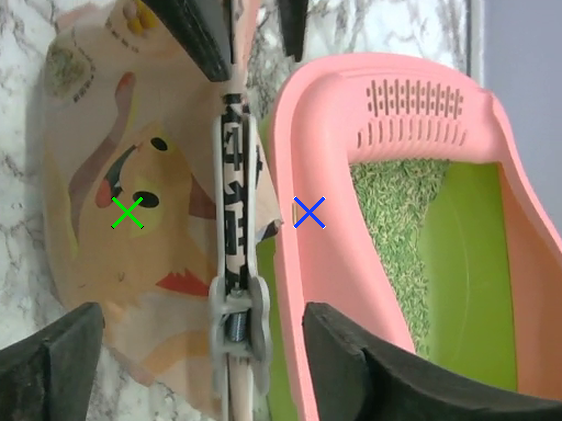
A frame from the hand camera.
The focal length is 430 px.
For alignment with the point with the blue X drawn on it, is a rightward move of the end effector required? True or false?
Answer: True
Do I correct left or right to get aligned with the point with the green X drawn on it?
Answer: Left, judging by the image.
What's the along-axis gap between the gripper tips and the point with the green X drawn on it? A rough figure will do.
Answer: Approximately 6 centimeters.
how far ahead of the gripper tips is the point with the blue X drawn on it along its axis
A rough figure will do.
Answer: 11 centimeters or so.
